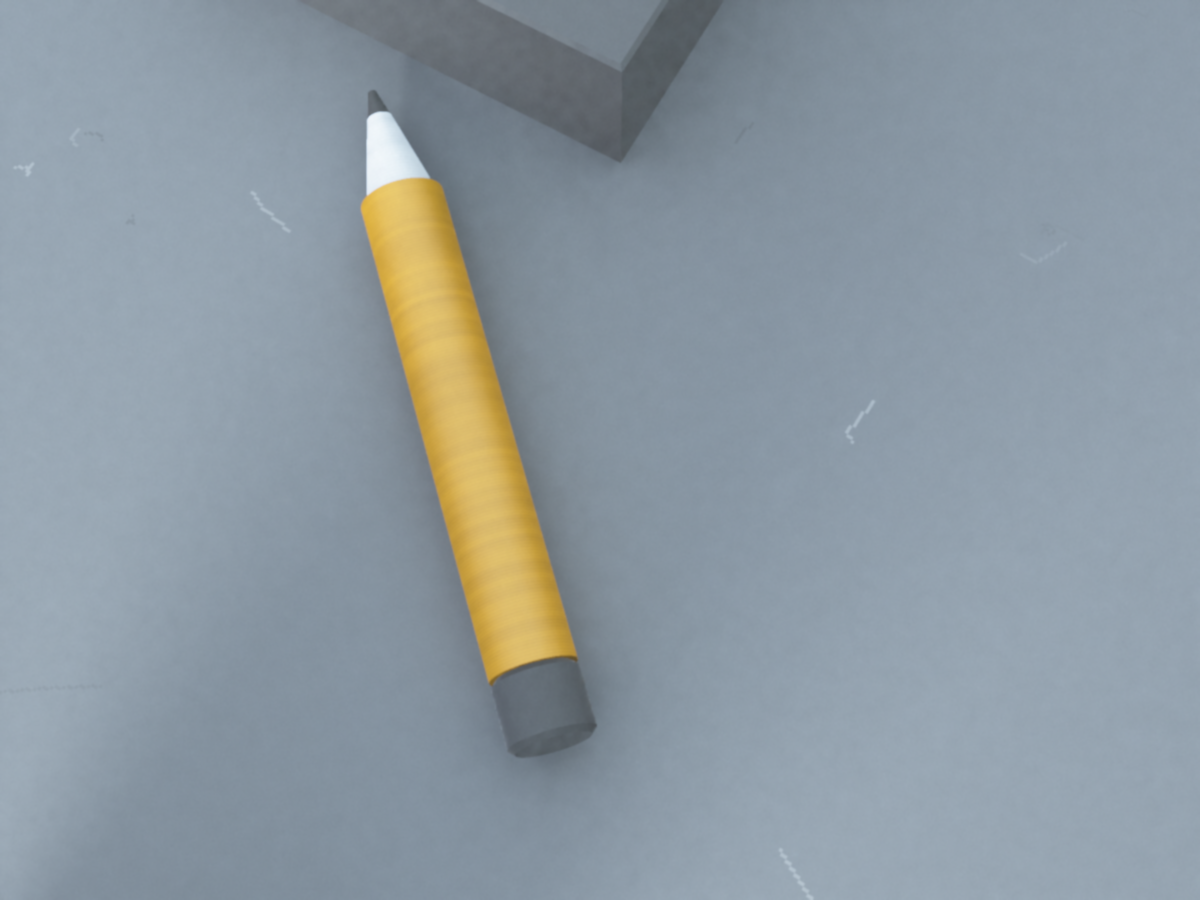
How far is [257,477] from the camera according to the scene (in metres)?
0.303

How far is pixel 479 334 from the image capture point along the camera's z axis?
0.299m

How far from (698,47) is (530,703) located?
12.5 cm

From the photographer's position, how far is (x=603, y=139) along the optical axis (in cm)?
31.6

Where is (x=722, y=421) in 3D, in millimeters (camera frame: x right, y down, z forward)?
(20, -5, 306)

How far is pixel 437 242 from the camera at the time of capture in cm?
30.2

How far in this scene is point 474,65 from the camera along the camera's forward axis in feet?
1.042

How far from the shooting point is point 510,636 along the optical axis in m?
0.279

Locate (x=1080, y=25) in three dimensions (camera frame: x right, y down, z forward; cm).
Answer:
(8.6, -7.6, 33.1)

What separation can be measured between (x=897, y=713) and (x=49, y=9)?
19.3 centimetres

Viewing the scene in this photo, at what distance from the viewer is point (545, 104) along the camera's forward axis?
0.316 meters

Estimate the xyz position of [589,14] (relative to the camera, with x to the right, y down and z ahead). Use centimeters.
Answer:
(-0.2, -6.9, 29.5)

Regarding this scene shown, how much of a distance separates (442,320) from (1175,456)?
0.122 metres

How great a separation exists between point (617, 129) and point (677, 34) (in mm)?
20

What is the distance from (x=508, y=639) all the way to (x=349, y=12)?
0.119 metres

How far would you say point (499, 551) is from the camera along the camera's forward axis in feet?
0.931

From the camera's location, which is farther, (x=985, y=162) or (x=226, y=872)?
(x=985, y=162)

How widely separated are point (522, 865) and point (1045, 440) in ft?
0.358

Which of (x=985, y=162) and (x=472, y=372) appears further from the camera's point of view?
(x=985, y=162)

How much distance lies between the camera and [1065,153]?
1.057ft
